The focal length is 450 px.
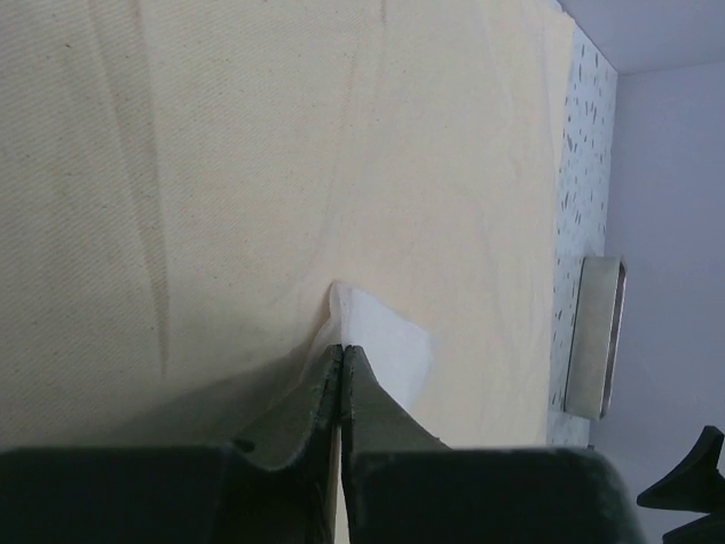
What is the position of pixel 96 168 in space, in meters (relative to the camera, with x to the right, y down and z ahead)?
(-0.052, -0.020, 0.087)

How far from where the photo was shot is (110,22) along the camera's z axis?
8.7 centimetres

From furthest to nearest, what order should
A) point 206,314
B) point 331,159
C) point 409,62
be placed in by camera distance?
point 409,62 > point 331,159 > point 206,314

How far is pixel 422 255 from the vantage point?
0.20 m

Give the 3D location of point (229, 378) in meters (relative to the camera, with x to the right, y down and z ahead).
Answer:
(-0.036, 0.029, 0.121)

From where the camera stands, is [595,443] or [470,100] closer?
[470,100]

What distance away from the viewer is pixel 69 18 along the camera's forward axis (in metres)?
0.08

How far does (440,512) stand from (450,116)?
20.7 centimetres

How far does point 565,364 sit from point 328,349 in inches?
21.19

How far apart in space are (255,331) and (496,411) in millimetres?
255

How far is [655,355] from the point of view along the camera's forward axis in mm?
826

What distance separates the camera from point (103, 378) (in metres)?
0.09

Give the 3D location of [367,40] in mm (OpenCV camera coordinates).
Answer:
(2, -80, 153)

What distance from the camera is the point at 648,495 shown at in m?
0.51

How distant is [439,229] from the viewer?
21.6cm

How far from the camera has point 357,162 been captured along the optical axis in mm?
157

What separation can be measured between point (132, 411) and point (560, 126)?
414 mm

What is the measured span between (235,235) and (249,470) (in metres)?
0.09

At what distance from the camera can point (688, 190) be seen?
742mm

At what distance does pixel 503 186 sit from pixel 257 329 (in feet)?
0.70

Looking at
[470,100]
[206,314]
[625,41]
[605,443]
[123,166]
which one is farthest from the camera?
[605,443]

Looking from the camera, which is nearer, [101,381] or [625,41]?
[101,381]

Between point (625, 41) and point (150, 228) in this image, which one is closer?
point (150, 228)
